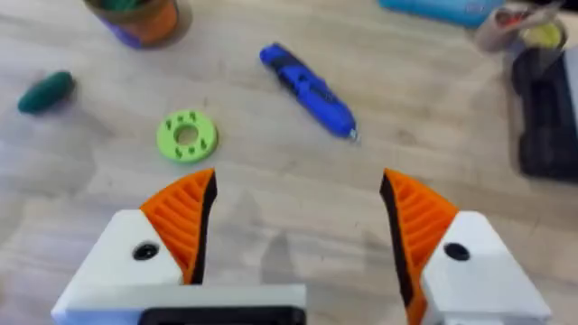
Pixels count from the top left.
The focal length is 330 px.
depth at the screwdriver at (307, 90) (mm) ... 526
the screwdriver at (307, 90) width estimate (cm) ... 5.3
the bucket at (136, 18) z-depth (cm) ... 50.3
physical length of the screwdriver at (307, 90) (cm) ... 21.3
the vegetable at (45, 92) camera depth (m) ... 0.514
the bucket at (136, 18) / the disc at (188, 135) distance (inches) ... 7.6
